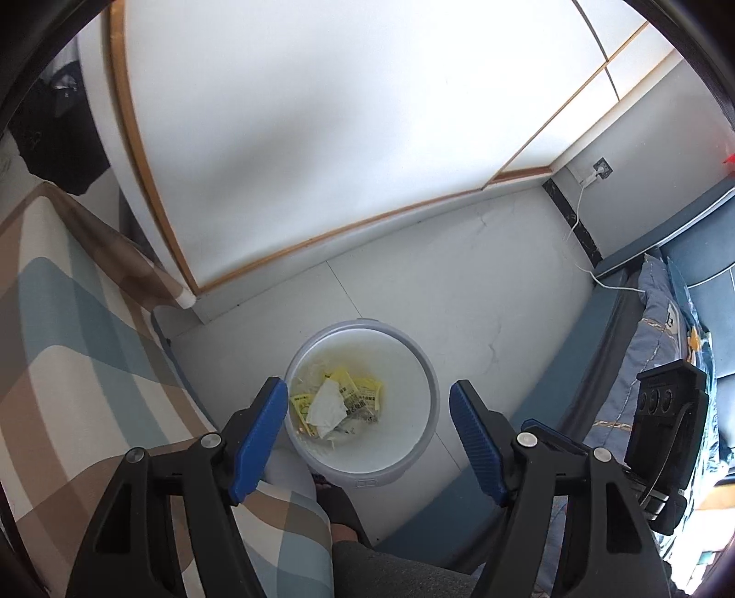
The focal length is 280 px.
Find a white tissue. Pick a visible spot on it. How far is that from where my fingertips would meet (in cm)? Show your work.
Where the fingertips would meet: at (365, 387), depth ≈ 13.1 cm
White tissue: at (327, 410), depth ≈ 46.5 cm
Forward = object depth - fingertip depth = 46.5 - 13.1 = 33.4 cm
Right of the fingertips ≈ -6.6 cm
Down from the fingertips ≈ 13.1 cm
Distance = sqrt(forward^2 + right^2 + down^2) = sqrt(33.4^2 + (-6.6)^2 + 13.1^2) = 36.5 cm
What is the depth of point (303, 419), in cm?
46.3
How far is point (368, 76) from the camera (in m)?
0.20
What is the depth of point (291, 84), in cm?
17.0
